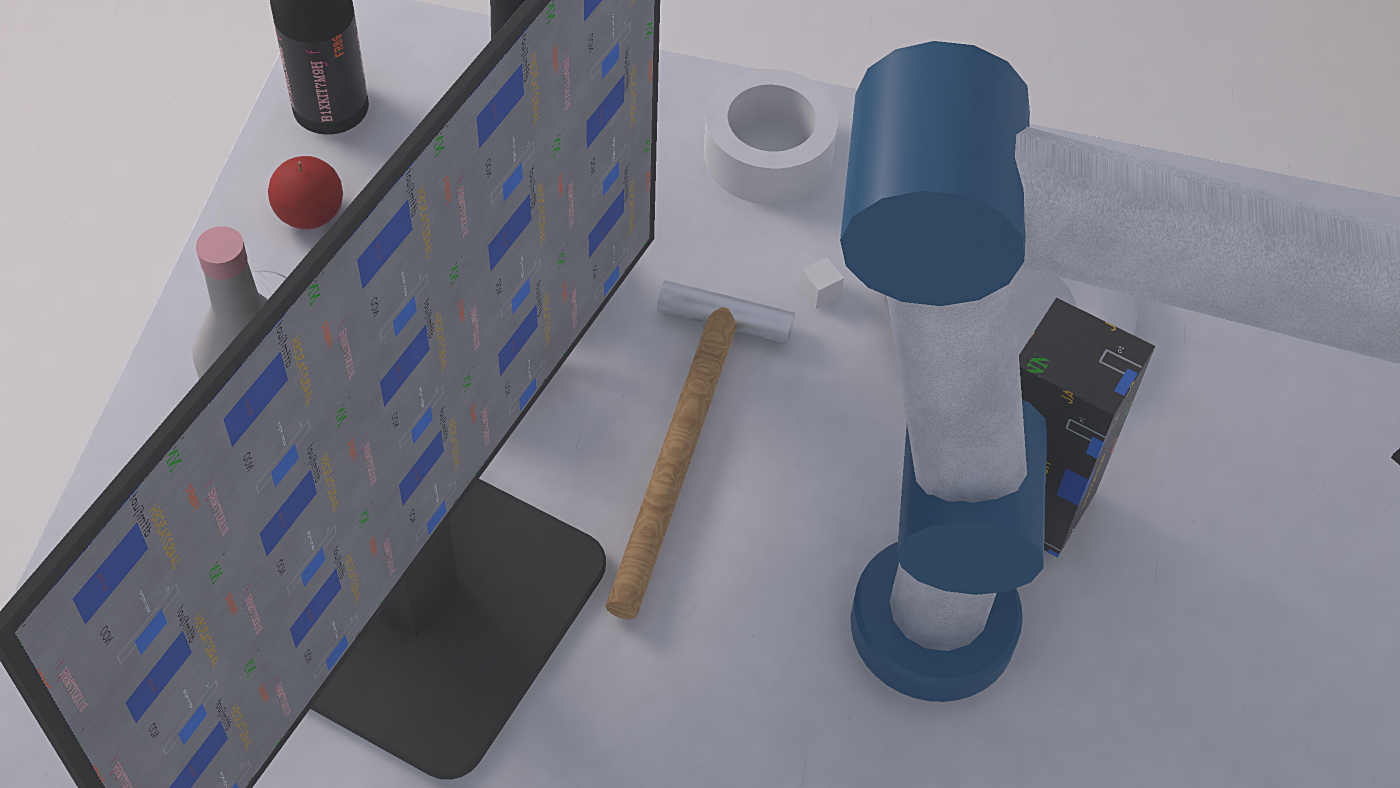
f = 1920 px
[request] Estimate the distance from the camera to the hammer at (687, 423). Use cm. Reply in plain English.
[reply] Along the camera's viewing axis, the hammer at (687, 423) is 150cm out.
[request] For this photo, is the monitor at (366, 451) or the box at (1078, 405) closer to the camera? Reply in plain English.
[reply] Of the monitor at (366, 451) and the box at (1078, 405), nearest the camera position is the monitor.
[request] What's the camera's distance to the point at (419, 452)? Use cm. Reply in plain English.
[reply] Seen from the camera, the point at (419, 452) lies at a depth of 122cm.
[request] From the camera's point of view, is the point at (1155, 17) or the point at (983, 327) farther away? Reply in plain English.
[reply] In this photo, of the point at (983, 327) and the point at (1155, 17), the more distant one is the point at (1155, 17).
[request] Is the point at (909, 303) further away from the camera than the point at (409, 467)? (yes/no)
[reply] no
[request] What's the distance from my viewpoint to the point at (687, 412)? Use cm. Reply in plain English.
[reply] The image puts the point at (687, 412) at a depth of 150cm.
[request] how far the hammer at (687, 423) from the box at (1078, 405)
Use cm. Reply in plain English.
[reply] Measured in 3D, the distance from the hammer at (687, 423) to the box at (1078, 405) is 32cm.
[request] Is the point at (543, 303) more than 60cm from where the picture was taken? (yes/no)
[reply] yes
